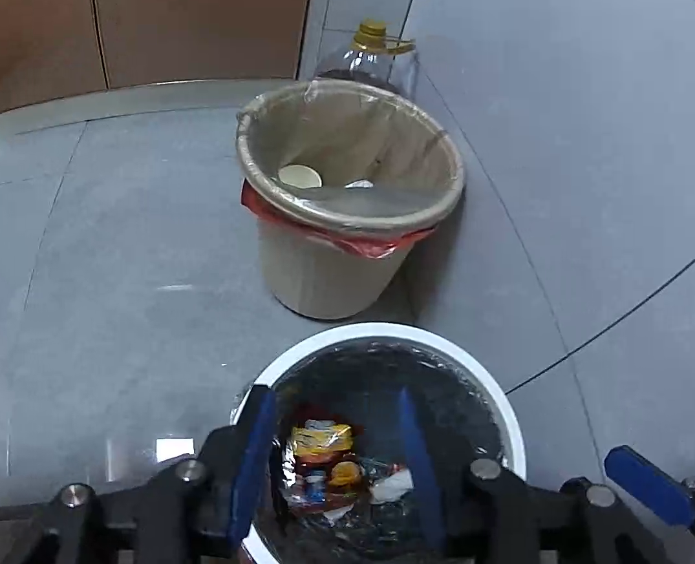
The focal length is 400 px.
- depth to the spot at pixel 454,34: 44.6 centimetres
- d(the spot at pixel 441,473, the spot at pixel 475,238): 41.9 centimetres
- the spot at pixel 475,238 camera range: 46.4 centimetres
